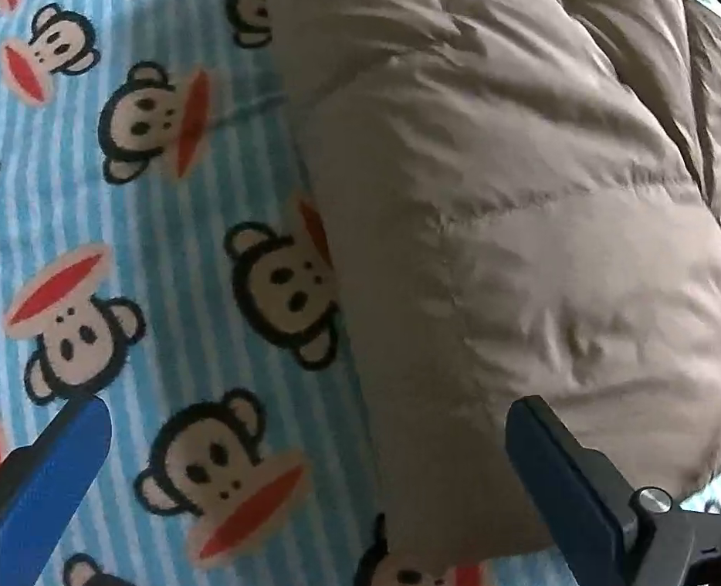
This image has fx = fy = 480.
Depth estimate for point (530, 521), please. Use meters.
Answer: It's roughly 0.145 m from the lens.
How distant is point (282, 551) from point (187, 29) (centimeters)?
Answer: Best guess: 31.4 cm.
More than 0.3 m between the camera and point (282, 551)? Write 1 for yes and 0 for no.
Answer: 0
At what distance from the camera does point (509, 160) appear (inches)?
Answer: Its depth is about 6.3 in.
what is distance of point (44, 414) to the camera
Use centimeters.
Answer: 20.0 cm, roughly.
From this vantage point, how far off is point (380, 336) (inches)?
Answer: 6.9 in from the camera.
